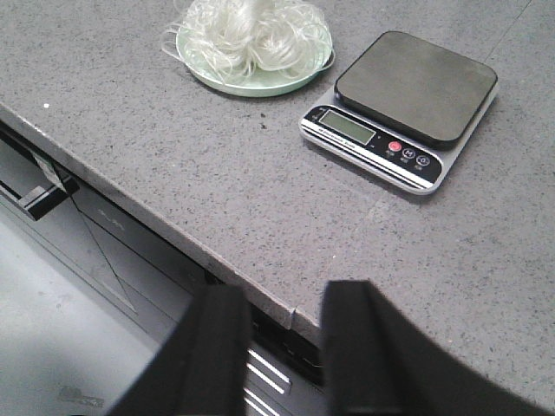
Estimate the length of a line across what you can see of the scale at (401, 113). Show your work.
Physical size ≈ 14.0 cm
Edges: (342, 74), (467, 139)
Apparent size = √((467 − 342)² + (139 − 74)²) = 141 px
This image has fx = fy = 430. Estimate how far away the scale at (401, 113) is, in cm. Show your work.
Distance from the camera = focal length × physical size / apparent size = 430 × 14.0 / 141 = 42.7 cm
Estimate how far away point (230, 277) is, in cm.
35.8
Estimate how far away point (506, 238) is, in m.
0.380
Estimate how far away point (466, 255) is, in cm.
36.7
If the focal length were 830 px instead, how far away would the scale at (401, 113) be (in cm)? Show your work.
Distance from the camera = focal length × physical size / apparent size = 830 × 14.0 / 141 = 82.4 cm
